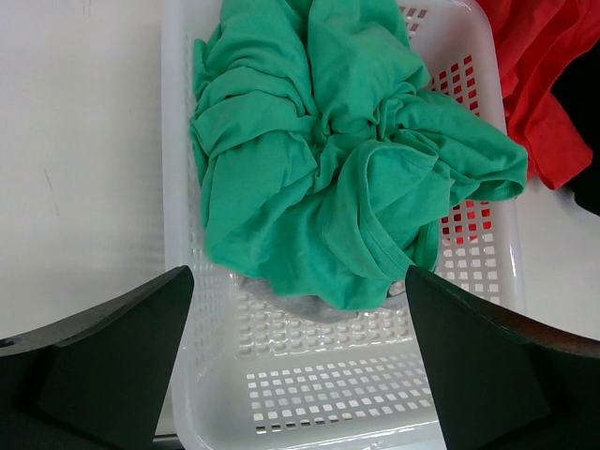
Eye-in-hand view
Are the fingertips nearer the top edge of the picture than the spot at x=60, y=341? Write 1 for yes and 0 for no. 1
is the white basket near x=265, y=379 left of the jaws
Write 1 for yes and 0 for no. 1
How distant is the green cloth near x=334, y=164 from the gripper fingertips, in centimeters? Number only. 13.2
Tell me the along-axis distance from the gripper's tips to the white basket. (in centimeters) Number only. 1.8
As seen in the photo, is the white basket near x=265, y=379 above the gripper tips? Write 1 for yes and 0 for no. 0
